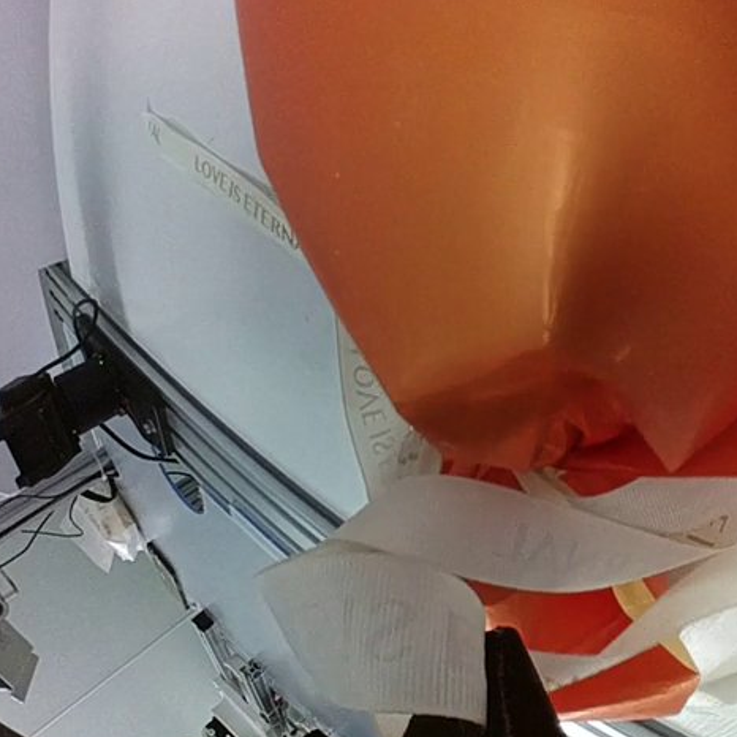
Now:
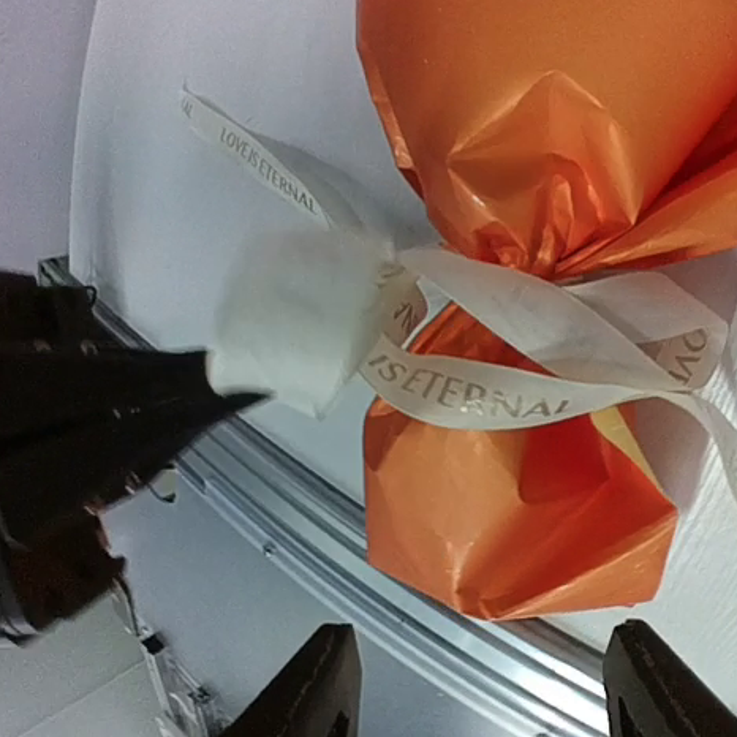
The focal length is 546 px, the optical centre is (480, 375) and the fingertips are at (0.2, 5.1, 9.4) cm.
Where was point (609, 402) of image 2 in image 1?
[635, 579]
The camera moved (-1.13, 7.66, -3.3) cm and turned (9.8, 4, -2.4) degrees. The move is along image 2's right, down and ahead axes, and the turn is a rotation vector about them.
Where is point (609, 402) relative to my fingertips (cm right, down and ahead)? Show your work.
Match in image 1: (635, 579)
Lens distortion: significant, but it mostly cancels in the depth
Corrected for the turn = (635, 579) rotated by (-9.8, -4, 2.4) degrees = (595, 695)
Shift in y = 695 - 402 = 293 px
Pixels from centre = 695 - 375 = 320 px
Depth = (focal length * move down - pixels from centre * move ahead) / shift = (546 * 7.66 - 320 * (-3.3)) / 293 = (4182.36 - (-1056)) / 293 = 5238.36 / 293 = 17.9 cm
Right of the camera = (x - centre x) * depth / focal length = (609 - 480) * 17.9 / 546 = 4.2 cm
Down from the camera = (y - centre y) * depth / focal length = (402 - 375) * 17.9 / 546 = 0.9 cm
Offset = (right, down, depth) - fingertips = (4.2, 0.9, 17.9) - (0.2, 5.1, 9.4) = (4.0, -4.2, 8.5) cm
Between the fingers? no
